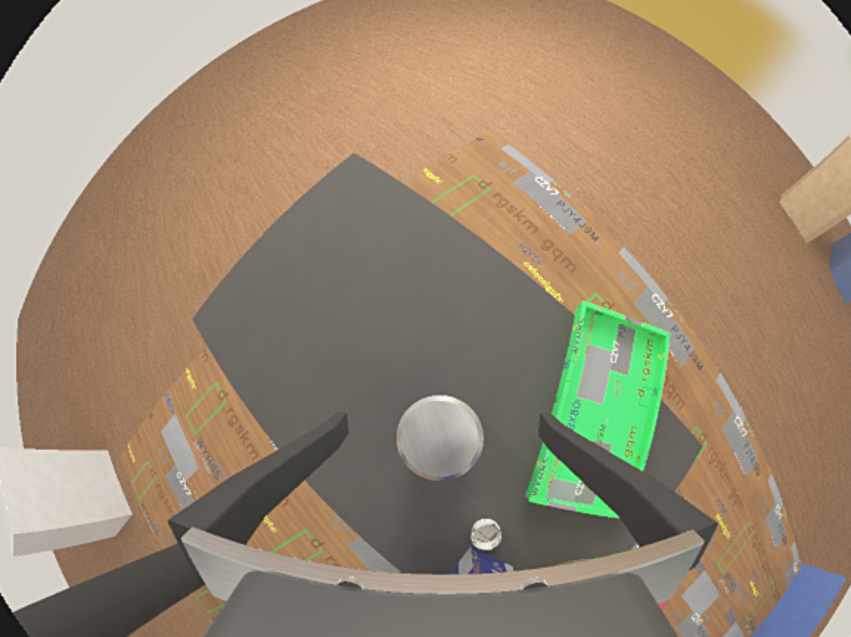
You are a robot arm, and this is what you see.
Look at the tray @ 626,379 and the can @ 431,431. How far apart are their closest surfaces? 7.9 centimetres.
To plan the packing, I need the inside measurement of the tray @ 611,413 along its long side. 22.5 centimetres.
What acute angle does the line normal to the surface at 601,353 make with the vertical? 0°.
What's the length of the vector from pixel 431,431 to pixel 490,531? 18.5 centimetres.
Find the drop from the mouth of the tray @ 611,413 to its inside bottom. 1.5 centimetres.
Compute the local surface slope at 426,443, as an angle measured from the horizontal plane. 0°.
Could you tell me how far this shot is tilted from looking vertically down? 17°.
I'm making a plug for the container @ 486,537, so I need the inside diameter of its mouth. 3.0 centimetres.
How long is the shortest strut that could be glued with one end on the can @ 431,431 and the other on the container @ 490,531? 8.3 centimetres.
